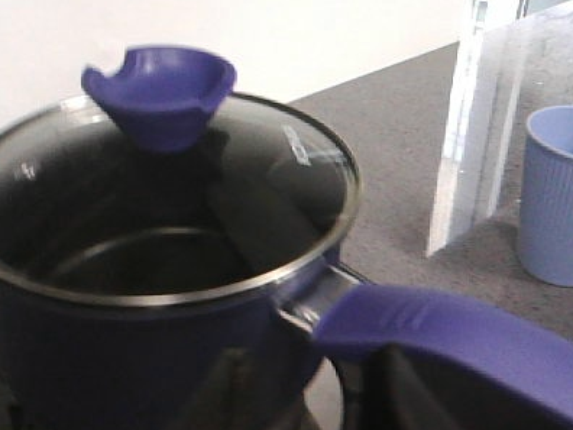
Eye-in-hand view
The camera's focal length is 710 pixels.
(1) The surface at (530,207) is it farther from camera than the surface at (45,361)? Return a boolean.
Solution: True
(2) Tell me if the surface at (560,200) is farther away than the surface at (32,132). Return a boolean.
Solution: True
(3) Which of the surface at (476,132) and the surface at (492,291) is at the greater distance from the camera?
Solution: The surface at (476,132).
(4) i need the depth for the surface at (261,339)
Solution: ~26.8 cm.
